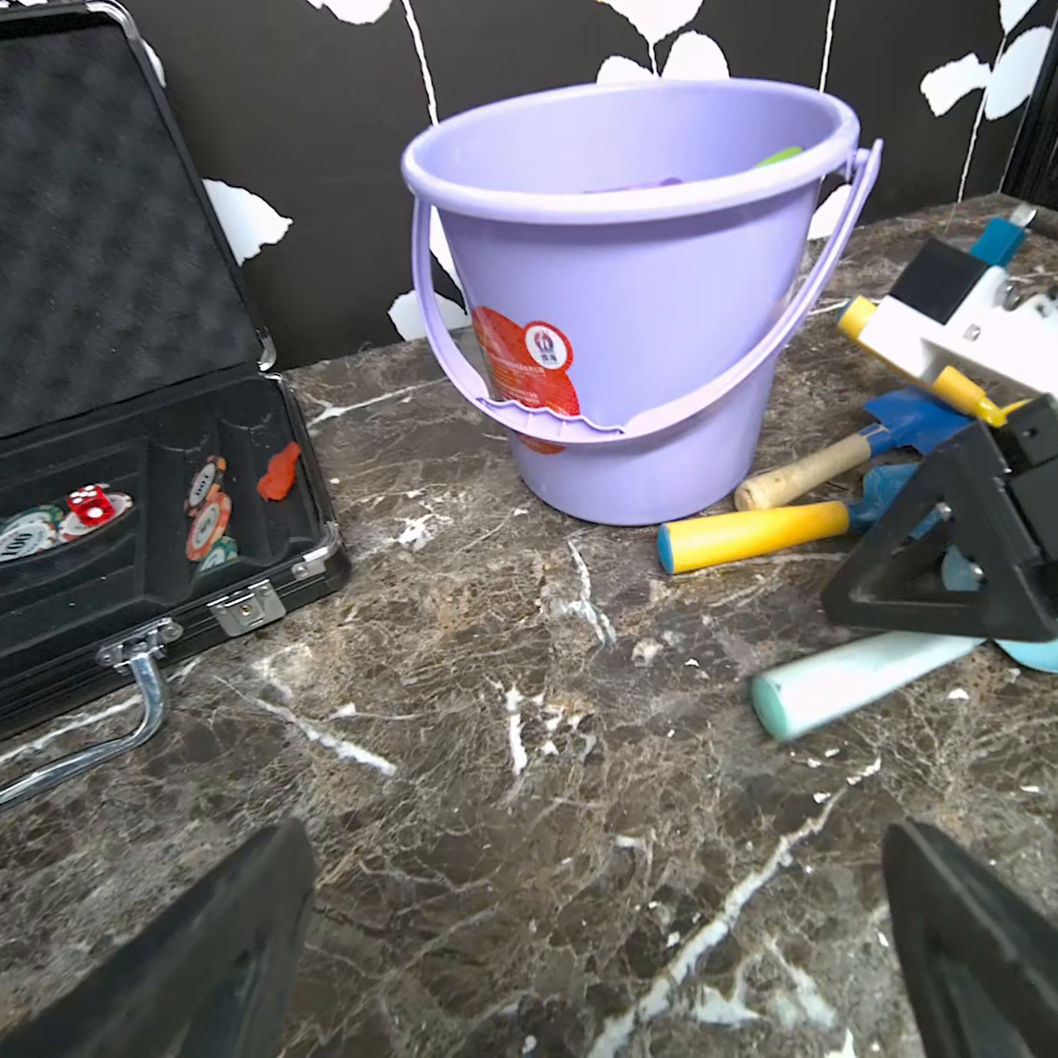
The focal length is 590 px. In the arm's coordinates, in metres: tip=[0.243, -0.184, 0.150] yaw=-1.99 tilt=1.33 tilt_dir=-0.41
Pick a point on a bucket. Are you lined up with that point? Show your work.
Bucket: pixel (622, 226)
Where the gripper would land, going straight down: (619, 1043)
Error right in the image ≈ 0.013 m
Error up in the image ≈ 0.187 m
Image right, in the arm's axes = (cos(yaw), sin(yaw)) = (cos(-1.99), sin(-1.99)) = (-0.407, -0.913)
Image up, in the arm's axes = (-sin(yaw), cos(yaw)) = (0.913, -0.407)
Move = error right · image right + error up · image up = 0.013 · (-0.407, -0.913) + 0.187 · (0.913, -0.407) = (0.165, -0.088) m
Goal = tip + move = (0.243, -0.184) + (0.165, -0.088) = (0.408, -0.272) m
Length of the move = √(0.165² + (-0.088)²) = 0.187 m
Lined up (within 0.02 m)? 0.187 ≥ 0.02, so no
